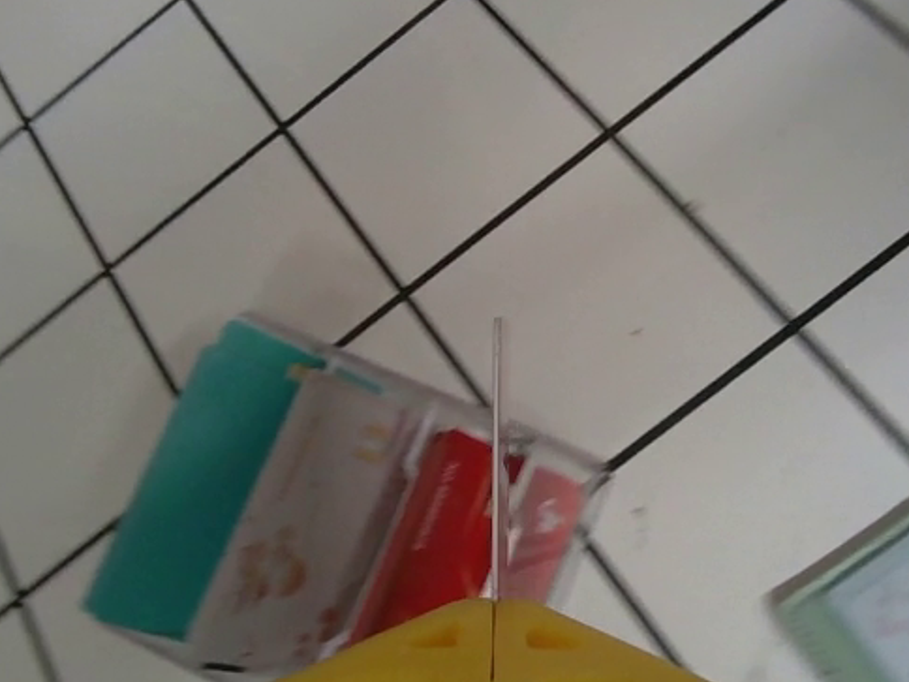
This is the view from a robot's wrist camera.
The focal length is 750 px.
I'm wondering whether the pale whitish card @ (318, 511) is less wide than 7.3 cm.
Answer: Yes
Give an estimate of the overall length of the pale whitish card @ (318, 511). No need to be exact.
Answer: 9 cm
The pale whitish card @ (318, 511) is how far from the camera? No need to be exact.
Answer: 22 cm
